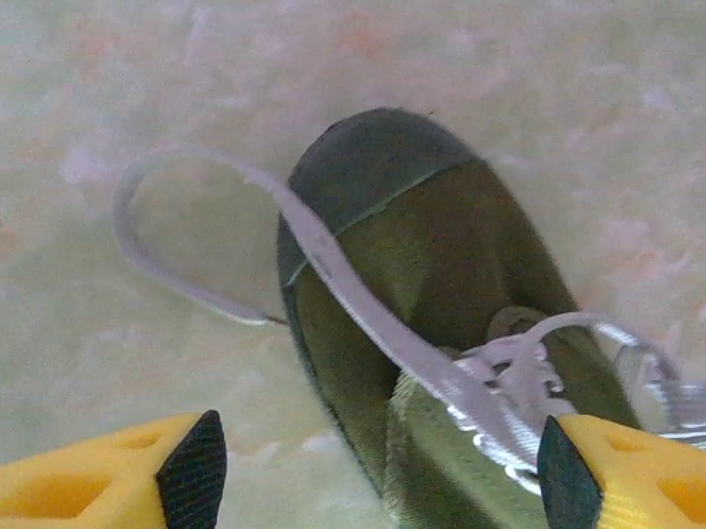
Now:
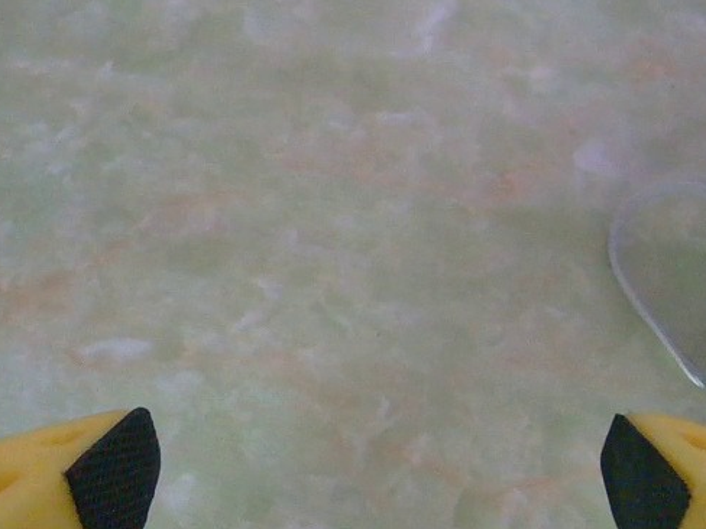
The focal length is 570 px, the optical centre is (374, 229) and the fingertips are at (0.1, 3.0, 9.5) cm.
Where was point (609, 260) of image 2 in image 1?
[139, 255]
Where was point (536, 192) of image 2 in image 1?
[39, 231]
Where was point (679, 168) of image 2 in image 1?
[166, 131]
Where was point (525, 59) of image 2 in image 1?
out of view
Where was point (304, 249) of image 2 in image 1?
out of view
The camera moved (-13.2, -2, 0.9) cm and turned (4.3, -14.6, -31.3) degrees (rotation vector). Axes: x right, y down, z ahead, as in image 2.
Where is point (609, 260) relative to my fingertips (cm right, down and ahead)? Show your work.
Match in image 1: (139, 255)
Lens distortion: small
Without the rotation = (139, 255) rotated by (-4.3, 14.6, 31.3) degrees = (298, 213)
Shift in x = 298 - 609 = -311 px
Pixels from centre = 298 - 374 = -76 px
Depth = (focal length × move right - pixels from centre × move ahead) / shift = (570 × (-13.2) - (-76) × 0.9) / (-311) = (-7524 - (-68.4)) / (-311) = -7455.6 / (-311) = 24.0 cm
Right of the camera = (x - centre x) × depth / focal length = (609 - 374) × 24.0 / 570 = 9.9 cm
Down from the camera = (y - centre y) × depth / focal length = (260 - 229) × 24.0 / 570 = 1.3 cm
From the fingertips = (right, down, depth) - fingertips = (9.9, 1.3, 24.0) - (0.1, 3.0, 9.5) = (9.8, -1.7, 14.5) cm
Would the fingertips close on that exact spot? no
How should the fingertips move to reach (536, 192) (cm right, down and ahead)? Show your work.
Match in image 1: (39, 231)
Lens distortion: small
Without the rotation = (39, 231) rotated by (-4.3, 14.6, 31.3) degrees = (238, 150)
Shift in x = 238 - 536 = -298 px
Pixels from centre = 238 - 374 = -136 px
Depth = (focal length × move right - pixels from centre × move ahead) / shift = (570 × (-13.2) - (-136) × 0.9) / (-298) = (-7524 - (-122.4)) / (-298) = -7401.6 / (-298) = 24.8 cm
Right of the camera = (x - centre x) × depth / focal length = (536 - 374) × 24.8 / 570 = 7.0 cm
Down from the camera = (y - centre y) × depth / focal length = (192 - 229) × 24.8 / 570 = -1.6 cm
From the fingertips = (right, down, depth) - fingertips = (7.0, -1.6, 24.8) - (0.1, 3.0, 9.5) = (6.9, -4.6, 15.3) cm
Would the fingertips close on that exact spot? no
